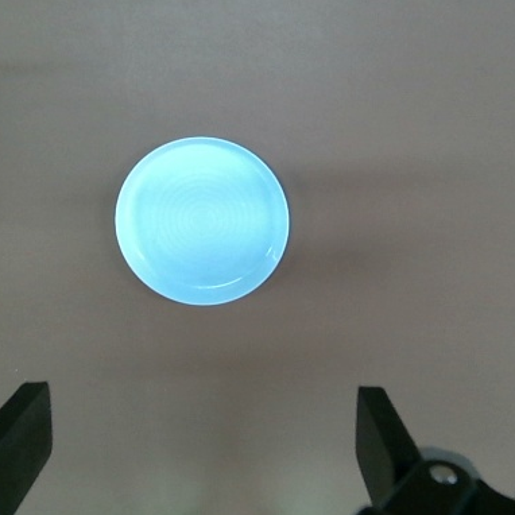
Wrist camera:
### In which direction and by how much should the end effector translate sideways to align with the plate @ (202, 224)? A rough figure will do.
Left by 1 inch

### Where along the depth axis is the plate @ (202, 224), counting from the camera? A rough figure will do.
22 inches

